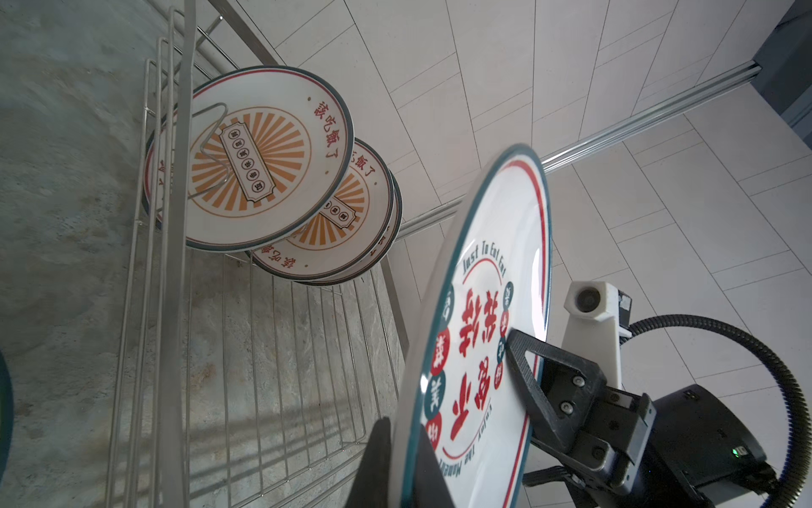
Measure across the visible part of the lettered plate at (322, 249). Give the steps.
Real span ≈ 16.0 cm
Edges: (287, 278), (387, 169)
Span in the image = √((387 - 287)² + (278 - 169)²) = 148 px
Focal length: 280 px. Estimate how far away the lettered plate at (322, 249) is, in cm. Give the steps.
Depth = focal length · real span / span in the image = 280 · 16.0 / 148 = 30.3 cm
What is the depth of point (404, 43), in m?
0.464
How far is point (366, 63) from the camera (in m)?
0.477
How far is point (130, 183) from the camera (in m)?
0.241
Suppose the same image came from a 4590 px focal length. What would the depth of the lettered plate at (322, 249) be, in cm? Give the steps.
Depth = focal length · real span / span in the image = 4590 · 16.0 / 148 = 496.2 cm
